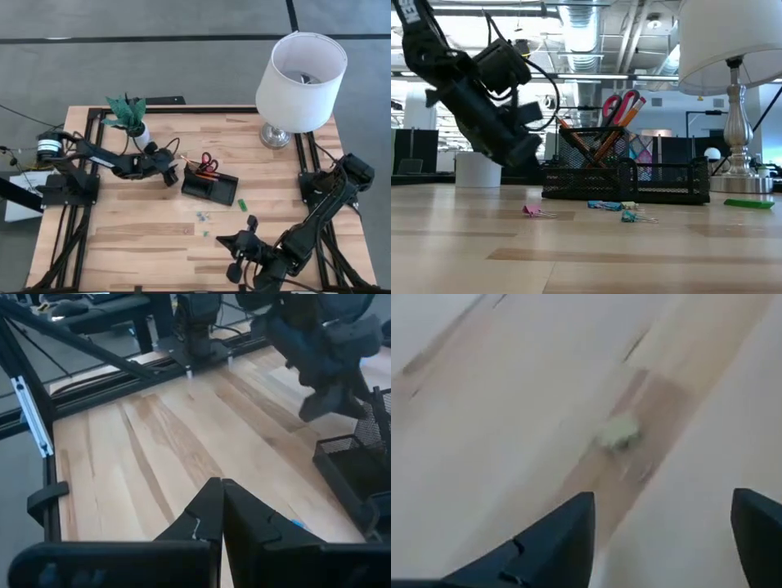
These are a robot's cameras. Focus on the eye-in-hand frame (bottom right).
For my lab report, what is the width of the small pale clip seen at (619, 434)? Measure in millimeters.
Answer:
18 millimeters
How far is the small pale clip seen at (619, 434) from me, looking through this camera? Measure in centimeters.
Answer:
14.4 centimeters
